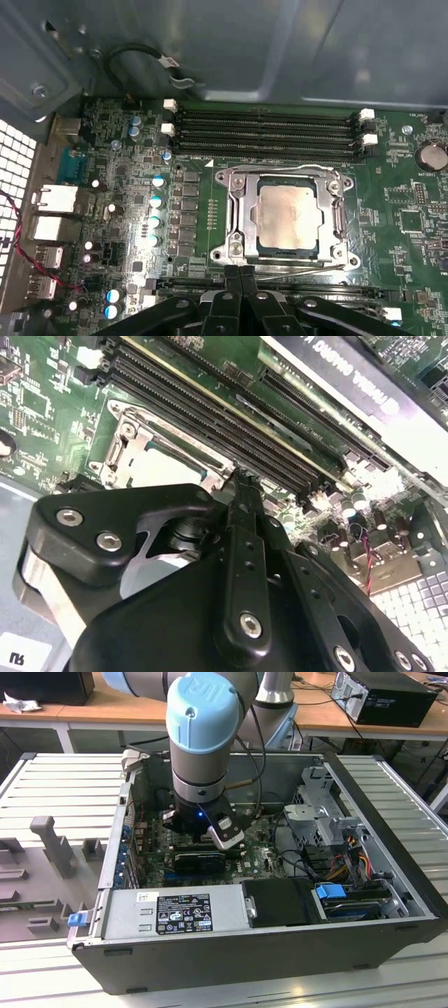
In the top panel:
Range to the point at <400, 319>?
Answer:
I'd say 0.164m.
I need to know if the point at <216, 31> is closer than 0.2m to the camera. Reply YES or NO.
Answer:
YES
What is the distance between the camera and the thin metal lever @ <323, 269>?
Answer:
Roughly 0.186m from the viewpoint.
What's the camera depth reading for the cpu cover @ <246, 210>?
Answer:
Roughly 0.193m.
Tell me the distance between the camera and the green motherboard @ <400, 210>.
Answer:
0.201m from the camera.
